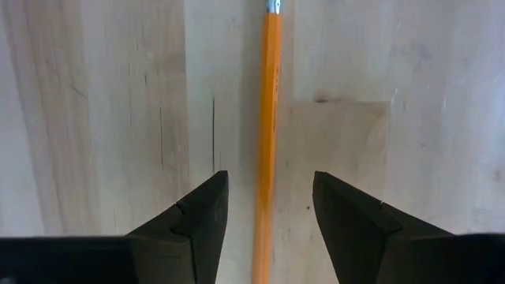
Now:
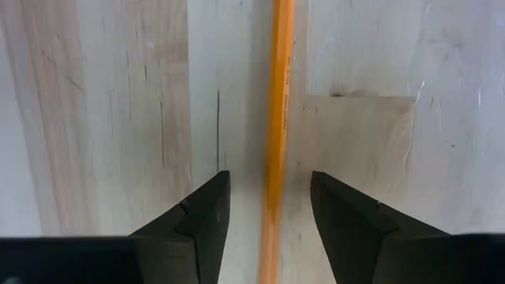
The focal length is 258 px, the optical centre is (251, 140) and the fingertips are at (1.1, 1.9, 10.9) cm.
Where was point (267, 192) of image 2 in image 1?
[259, 191]
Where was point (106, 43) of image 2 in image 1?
[109, 54]
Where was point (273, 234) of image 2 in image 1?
[265, 230]
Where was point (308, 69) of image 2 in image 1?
[295, 78]
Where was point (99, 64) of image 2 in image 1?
[101, 73]
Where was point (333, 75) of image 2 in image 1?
[317, 83]
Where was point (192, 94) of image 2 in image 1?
[190, 100]
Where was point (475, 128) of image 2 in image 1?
[441, 129]
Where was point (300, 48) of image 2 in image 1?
[287, 59]
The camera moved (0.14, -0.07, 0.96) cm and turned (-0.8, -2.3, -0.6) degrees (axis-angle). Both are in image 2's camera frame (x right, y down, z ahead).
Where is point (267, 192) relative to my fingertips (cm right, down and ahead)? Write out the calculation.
Same point in image 1: (259, 191)
Lens distortion: small
Corrected for the turn = (259, 191) rotated by (0.8, 2.3, 0.6) degrees = (269, 188)
Parallax in y = 188 − 192 = -4 px, too small to triangulate
Depth ≈ 10.6 cm
Right of the camera = (x − centre x) × depth / focal length = (267 − 251) × 10.6 / 258 = 0.7 cm
Down from the camera = (y − centre y) × depth / focal length = (192 − 140) × 10.6 / 258 = 2.1 cm
From the fingertips = (right, down, depth) − fingertips = (0.7, 2.1, 10.6) − (1.1, 1.9, 10.9) = (-0.4, 0.2, -0.3) cm
If I closed now, would that point be between the fingertips? yes
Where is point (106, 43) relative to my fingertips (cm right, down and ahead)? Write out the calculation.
Same point in image 1: (109, 54)
Lens distortion: small
Corrected for the turn = (109, 54) rotated by (0.8, 2.3, 0.6) degrees = (122, 50)
Parallax in x = 122 − 106 = 16 px
Pixels from centre = 122 − 251 = -129 px
Depth = (focal length × move right − pixels from centre × move ahead) / parallax = (258 × 0.14 − (-129) × 0.96) / 16 = (36.12 − (-123.84)) / 16 = 159.96 / 16 = 10.0 cm
Right of the camera = (x − centre x) × depth / focal length = (106 − 251) × 10.0 / 258 = -5.6 cm
Down from the camera = (y − centre y) × depth / focal length = (43 − 140) × 10.0 / 258 = -3.8 cm
From the fingertips = (right, down, depth) − fingertips = (-5.6, -3.8, 10.0) − (1.1, 1.9, 10.9) = (-6.7, -5.7, -0.9) cm
If I closed now, would that point be between the fingertips? no
